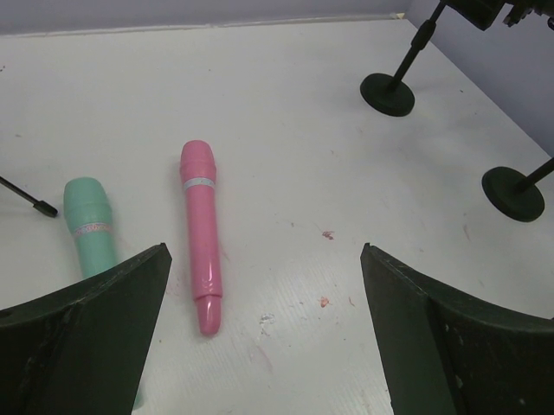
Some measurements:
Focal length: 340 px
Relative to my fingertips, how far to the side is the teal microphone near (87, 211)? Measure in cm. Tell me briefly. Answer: Just about 19.0 centimetres left.
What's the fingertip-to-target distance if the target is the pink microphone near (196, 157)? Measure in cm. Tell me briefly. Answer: Roughly 29.3 centimetres.
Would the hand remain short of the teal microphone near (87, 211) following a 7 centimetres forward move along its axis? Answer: Yep
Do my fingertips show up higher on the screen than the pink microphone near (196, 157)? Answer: Nope.
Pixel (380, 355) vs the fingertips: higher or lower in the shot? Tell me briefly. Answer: Pixel (380, 355) is lower in the shot.
